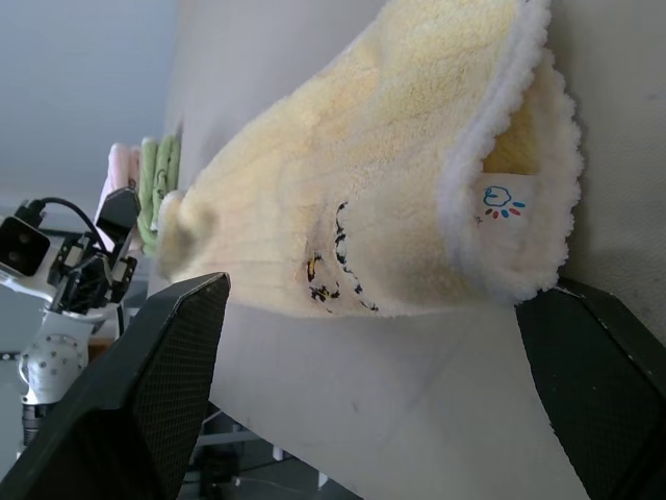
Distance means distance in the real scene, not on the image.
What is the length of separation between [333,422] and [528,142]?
5.11 inches

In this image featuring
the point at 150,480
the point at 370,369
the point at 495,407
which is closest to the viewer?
the point at 150,480

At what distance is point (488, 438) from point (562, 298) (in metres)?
0.05

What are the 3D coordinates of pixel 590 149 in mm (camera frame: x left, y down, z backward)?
(-55, -21, -86)

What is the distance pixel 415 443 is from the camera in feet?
0.41

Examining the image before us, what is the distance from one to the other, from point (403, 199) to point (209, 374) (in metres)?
0.06

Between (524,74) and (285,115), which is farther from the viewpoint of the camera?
(285,115)

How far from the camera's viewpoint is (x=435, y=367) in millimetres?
120

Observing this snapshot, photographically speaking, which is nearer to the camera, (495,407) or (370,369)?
(495,407)

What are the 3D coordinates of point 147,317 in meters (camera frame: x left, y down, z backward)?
(0.032, 0.012, -0.072)

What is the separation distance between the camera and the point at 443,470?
0.12 m

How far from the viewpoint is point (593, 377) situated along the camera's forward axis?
0.07m

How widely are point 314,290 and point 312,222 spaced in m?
0.02

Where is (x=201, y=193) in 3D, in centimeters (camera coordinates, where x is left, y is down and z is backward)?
(8.1, -3.6, -26.3)

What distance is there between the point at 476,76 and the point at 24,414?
48.4 cm

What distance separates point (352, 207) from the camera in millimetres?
113

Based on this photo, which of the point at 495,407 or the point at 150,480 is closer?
the point at 150,480

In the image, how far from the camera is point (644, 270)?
7.9 centimetres

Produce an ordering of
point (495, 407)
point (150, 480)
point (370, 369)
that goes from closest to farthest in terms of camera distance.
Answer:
point (150, 480) < point (495, 407) < point (370, 369)

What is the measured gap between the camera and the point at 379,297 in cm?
10.7

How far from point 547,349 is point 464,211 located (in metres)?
0.03

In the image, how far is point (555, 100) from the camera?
0.271 feet

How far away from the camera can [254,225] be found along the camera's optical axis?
20.4 cm
